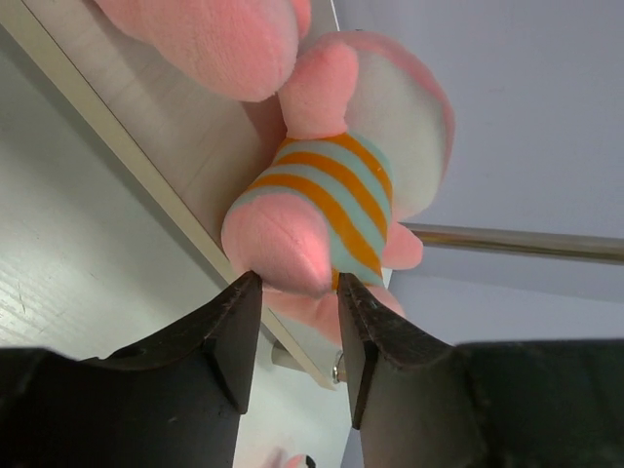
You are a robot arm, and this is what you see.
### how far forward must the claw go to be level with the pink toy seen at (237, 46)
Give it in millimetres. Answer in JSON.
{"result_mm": 10}

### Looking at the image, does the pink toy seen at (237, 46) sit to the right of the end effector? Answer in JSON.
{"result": false}

